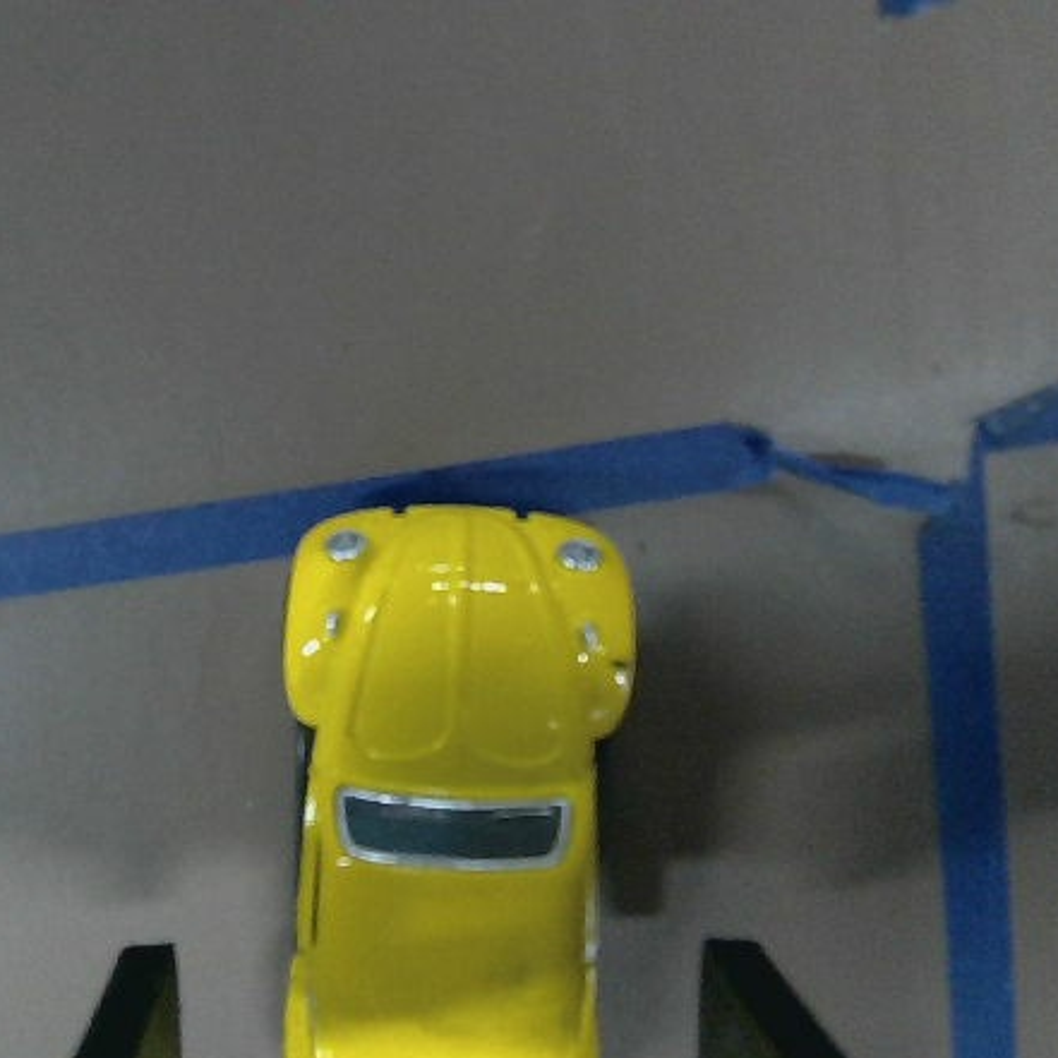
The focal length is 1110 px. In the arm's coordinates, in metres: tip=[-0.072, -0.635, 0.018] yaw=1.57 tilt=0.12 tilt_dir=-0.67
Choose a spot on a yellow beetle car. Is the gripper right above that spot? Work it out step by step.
Yellow beetle car: at (459, 636)
Where the gripper would land: (447, 978)
Gap right in the image ~ 0.002 m
Gap up in the image ~ 0.051 m
Image right, in the arm's axes = (cos(yaw), sin(yaw)) = (cos(1.57), sin(1.57)) = (0.001, 1.000)
Image up, in the arm's axes = (-sin(yaw), cos(yaw)) = (-1.000, 0.001)
Move = gap right * image right + gap up * image up = 0.002 * (0.001, 1.000) + 0.051 * (-1.000, 0.001) = (-0.051, 0.002) m
Target = tip + move = (-0.072, -0.635) + (-0.051, 0.002) = (-0.123, -0.633) m
Distance to move = sqrt((-0.051)**2 + 0.002**2) = 0.051 m
Lined up (within 0.02 m)? 0.051 >= 0.02, so no
